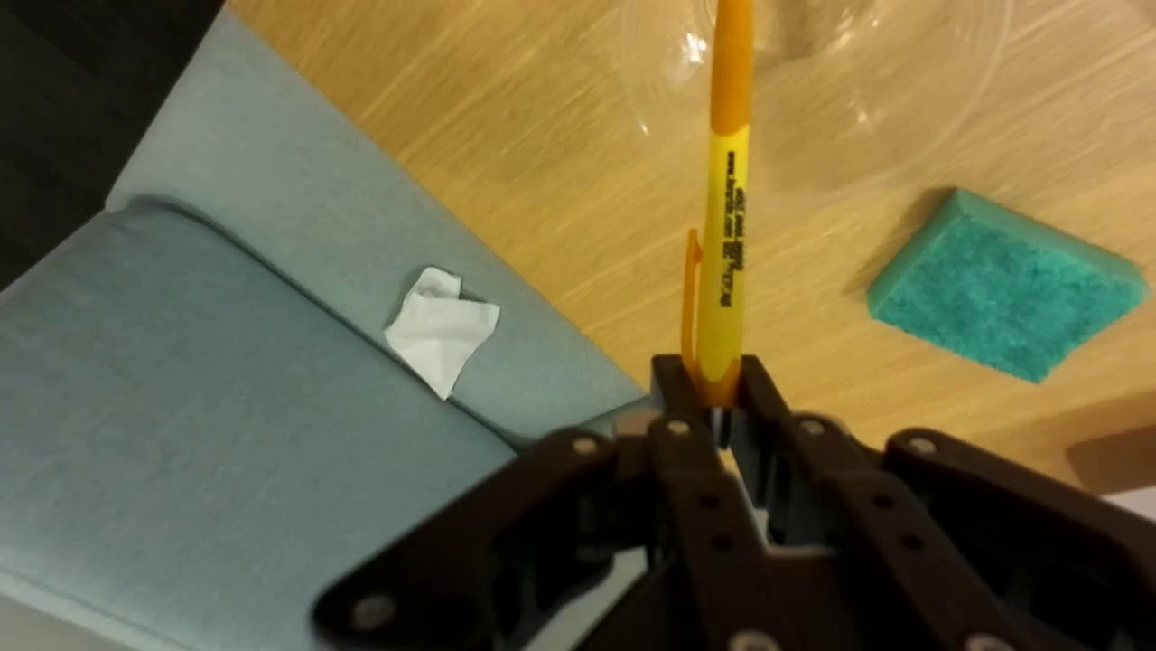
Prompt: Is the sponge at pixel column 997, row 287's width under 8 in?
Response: Yes

